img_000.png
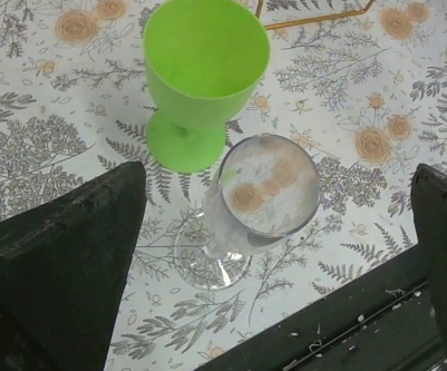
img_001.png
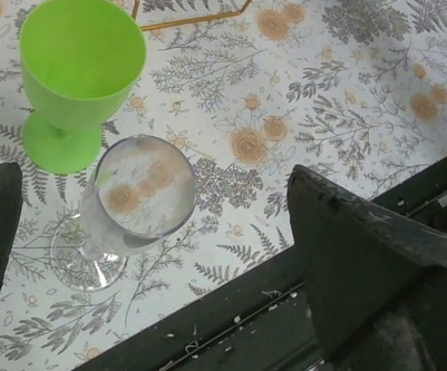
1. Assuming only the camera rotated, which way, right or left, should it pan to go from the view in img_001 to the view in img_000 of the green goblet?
Left
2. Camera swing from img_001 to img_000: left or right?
Left
